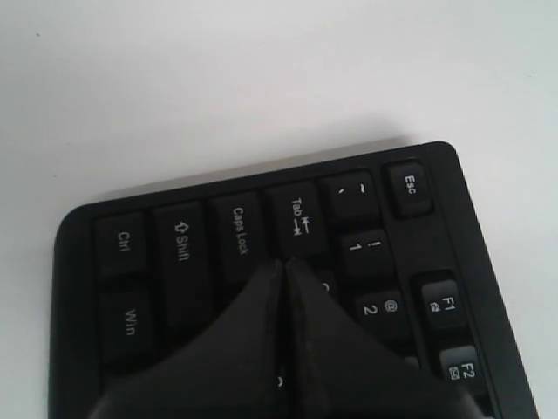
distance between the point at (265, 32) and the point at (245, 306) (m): 0.133
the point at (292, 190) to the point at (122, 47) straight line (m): 0.099
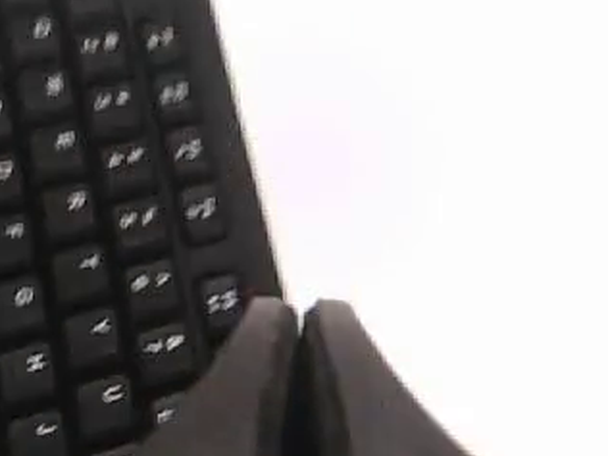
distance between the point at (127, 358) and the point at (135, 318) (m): 0.012
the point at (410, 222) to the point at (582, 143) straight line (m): 0.073
